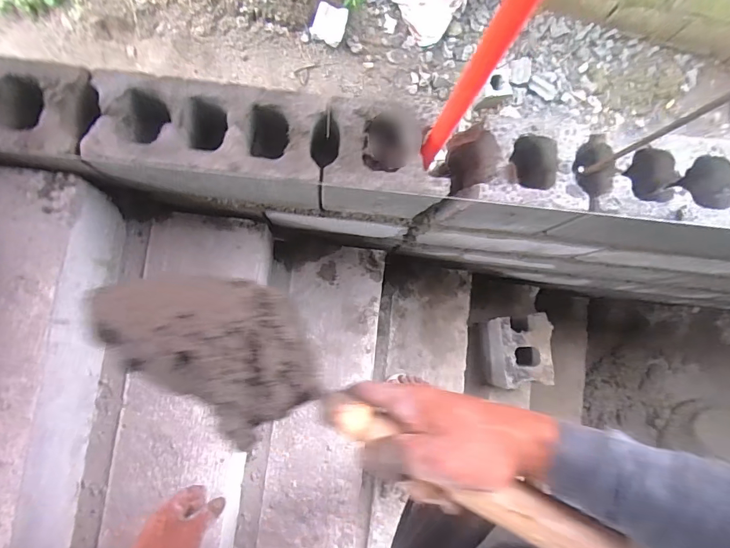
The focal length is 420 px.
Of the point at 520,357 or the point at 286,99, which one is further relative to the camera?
the point at 520,357

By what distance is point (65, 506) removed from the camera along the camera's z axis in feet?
2.60

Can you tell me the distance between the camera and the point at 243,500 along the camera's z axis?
106.8 cm

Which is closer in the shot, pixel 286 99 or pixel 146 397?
pixel 286 99

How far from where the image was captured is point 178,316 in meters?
0.34

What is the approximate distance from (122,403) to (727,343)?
2514 millimetres

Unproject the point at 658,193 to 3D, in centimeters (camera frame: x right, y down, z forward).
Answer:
(52.8, -14.5, 79.6)

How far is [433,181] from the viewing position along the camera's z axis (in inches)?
28.50

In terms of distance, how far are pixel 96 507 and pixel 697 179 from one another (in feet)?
4.34

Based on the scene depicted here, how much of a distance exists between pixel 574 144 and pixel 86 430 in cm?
109.9

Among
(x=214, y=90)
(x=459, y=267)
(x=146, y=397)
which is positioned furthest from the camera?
(x=459, y=267)

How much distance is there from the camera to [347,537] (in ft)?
3.57

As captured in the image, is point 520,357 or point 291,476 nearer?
point 291,476

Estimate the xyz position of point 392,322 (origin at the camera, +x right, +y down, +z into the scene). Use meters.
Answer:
(0.083, 0.155, 1.364)

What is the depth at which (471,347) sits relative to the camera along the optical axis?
1.57 metres

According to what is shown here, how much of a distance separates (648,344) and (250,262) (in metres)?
1.92

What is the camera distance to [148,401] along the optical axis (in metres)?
0.88

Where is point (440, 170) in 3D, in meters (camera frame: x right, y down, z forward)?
(0.159, -0.221, 0.911)

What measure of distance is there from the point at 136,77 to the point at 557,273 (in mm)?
1327

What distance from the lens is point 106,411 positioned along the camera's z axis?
871mm

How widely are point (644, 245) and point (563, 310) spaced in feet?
3.38

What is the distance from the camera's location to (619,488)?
29.3 centimetres

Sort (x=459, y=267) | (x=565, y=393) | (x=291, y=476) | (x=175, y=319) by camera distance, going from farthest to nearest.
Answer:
1. (x=565, y=393)
2. (x=459, y=267)
3. (x=291, y=476)
4. (x=175, y=319)
